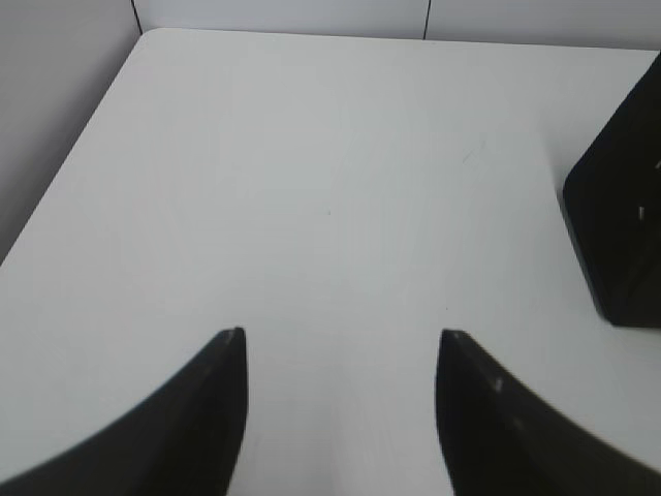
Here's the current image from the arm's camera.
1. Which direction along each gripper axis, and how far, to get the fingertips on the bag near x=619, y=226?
right by 195mm, down by 47mm, forward by 234mm
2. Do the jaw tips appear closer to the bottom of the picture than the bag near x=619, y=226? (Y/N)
Y
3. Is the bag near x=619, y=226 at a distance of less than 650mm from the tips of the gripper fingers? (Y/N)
Y
